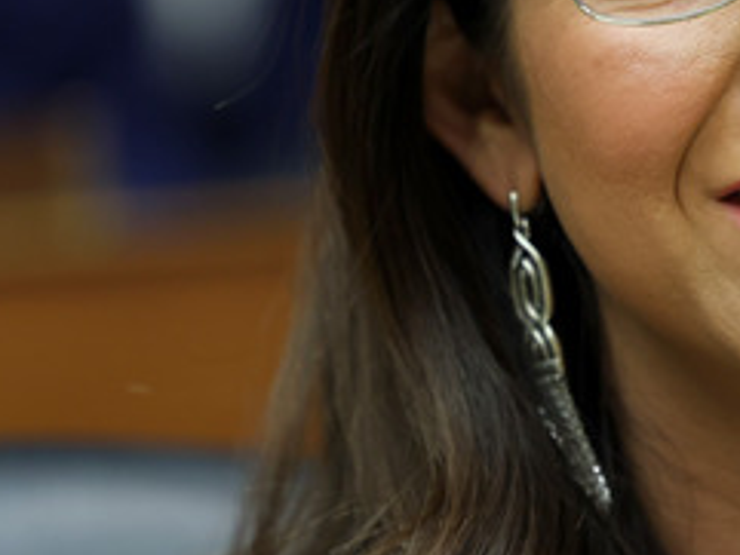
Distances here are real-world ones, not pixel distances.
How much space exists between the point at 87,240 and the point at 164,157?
1.98m

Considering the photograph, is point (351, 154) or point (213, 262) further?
point (213, 262)

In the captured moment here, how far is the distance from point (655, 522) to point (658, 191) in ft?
1.04

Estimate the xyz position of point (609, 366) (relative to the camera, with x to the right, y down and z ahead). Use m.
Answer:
(0.12, 0.04, 2.94)

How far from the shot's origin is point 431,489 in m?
2.81

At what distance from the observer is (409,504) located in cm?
282

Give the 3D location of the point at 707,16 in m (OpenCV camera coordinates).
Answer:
(0.15, -0.11, 2.53)

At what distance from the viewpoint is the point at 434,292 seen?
116 inches

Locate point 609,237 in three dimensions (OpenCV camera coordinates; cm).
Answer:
(11, -2, 265)

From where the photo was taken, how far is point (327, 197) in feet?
10.00

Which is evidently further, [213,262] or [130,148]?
[130,148]

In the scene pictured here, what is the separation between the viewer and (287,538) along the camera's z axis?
288 centimetres

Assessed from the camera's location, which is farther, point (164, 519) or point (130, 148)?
point (130, 148)

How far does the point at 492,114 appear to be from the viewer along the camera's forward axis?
293cm

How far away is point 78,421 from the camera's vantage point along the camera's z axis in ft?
15.9

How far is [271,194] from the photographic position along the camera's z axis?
5425 millimetres

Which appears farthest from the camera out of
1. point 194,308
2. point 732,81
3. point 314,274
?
point 194,308

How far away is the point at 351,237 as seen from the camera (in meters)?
2.96

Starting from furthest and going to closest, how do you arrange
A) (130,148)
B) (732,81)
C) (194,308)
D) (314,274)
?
(130,148), (194,308), (314,274), (732,81)

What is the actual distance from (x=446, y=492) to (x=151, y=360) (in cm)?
209

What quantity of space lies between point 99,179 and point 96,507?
2450 mm

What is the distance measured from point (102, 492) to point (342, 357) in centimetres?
30

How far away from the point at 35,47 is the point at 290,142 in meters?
0.87
